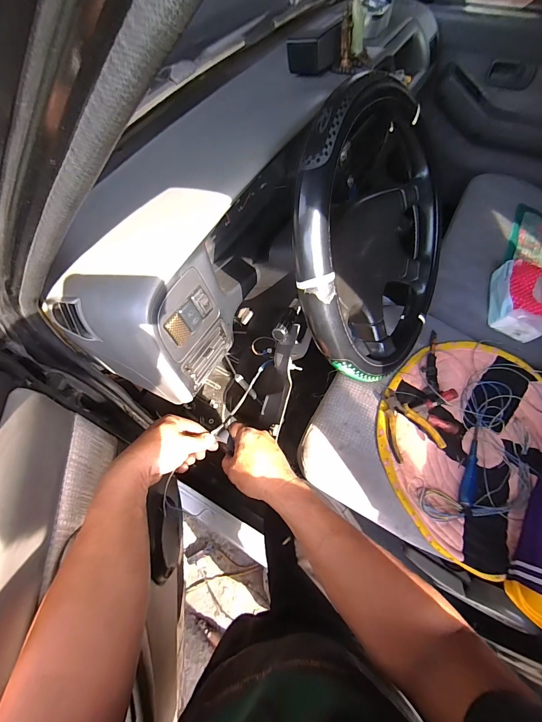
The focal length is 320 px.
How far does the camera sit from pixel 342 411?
2.285 ft

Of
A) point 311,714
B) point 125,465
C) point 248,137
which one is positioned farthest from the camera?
point 248,137

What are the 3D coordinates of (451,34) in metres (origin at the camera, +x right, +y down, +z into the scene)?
(0.560, -1.010, 0.990)

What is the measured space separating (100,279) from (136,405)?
331mm

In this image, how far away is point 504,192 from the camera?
3.617 feet

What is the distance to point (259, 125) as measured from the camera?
1.931 ft

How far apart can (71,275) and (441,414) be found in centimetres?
75.0

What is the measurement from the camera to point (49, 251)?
0.246 metres

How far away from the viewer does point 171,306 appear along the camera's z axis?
1.218ft

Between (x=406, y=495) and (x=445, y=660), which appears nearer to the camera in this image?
(x=445, y=660)

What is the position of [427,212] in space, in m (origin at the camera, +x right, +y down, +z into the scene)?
(0.268, -0.255, 0.548)

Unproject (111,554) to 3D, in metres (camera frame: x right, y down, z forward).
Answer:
(-0.168, 0.205, 0.338)

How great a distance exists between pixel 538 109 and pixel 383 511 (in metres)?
1.340

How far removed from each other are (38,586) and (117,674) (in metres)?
0.122

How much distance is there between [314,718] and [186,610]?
117.0 cm

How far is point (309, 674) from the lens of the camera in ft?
1.063

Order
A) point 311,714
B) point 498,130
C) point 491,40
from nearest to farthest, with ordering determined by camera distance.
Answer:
1. point 311,714
2. point 491,40
3. point 498,130

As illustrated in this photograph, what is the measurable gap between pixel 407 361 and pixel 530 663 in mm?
614

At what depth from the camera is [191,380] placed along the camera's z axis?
444 mm

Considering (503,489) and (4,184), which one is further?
(503,489)

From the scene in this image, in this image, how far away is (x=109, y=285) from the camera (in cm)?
35.1

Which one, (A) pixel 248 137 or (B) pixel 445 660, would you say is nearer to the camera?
(B) pixel 445 660

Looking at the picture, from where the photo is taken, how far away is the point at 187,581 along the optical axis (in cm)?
123.8
